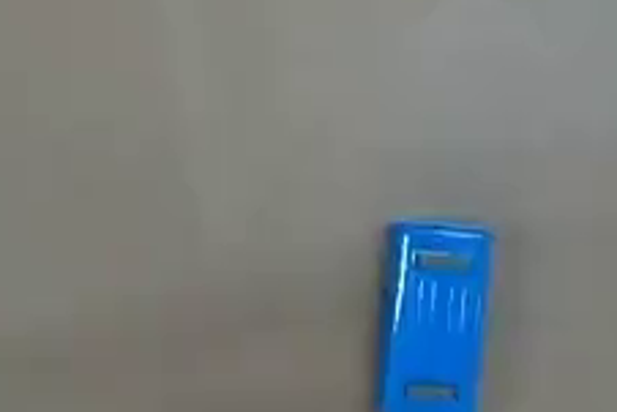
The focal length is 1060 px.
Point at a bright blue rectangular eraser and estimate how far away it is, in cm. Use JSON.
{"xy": [438, 257], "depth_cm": 56.1}
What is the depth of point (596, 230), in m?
0.596
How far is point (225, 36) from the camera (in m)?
0.591
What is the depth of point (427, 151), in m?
0.594
